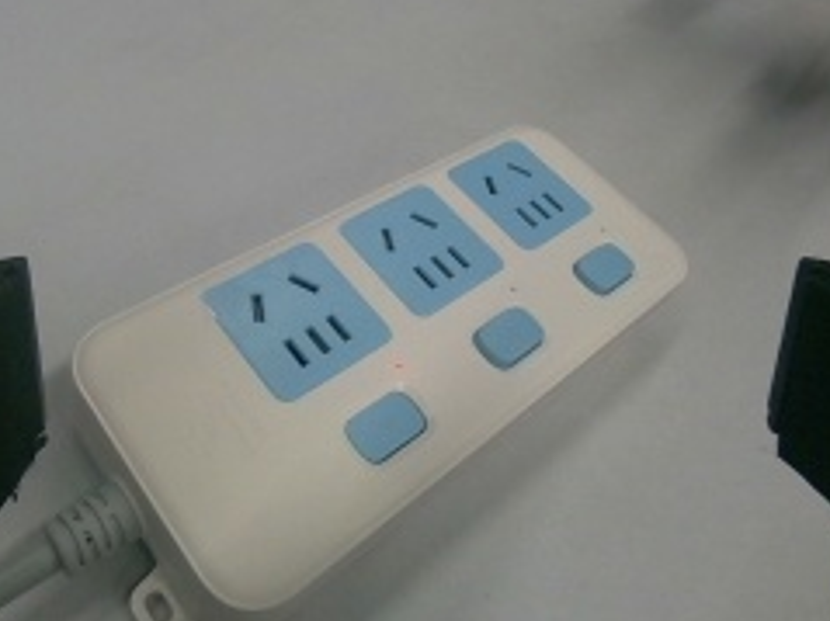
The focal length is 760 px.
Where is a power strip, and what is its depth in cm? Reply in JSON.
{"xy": [303, 383], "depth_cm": 16.9}
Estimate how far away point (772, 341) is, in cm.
24.8
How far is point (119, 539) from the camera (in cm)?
15.2
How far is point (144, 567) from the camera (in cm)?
16.1
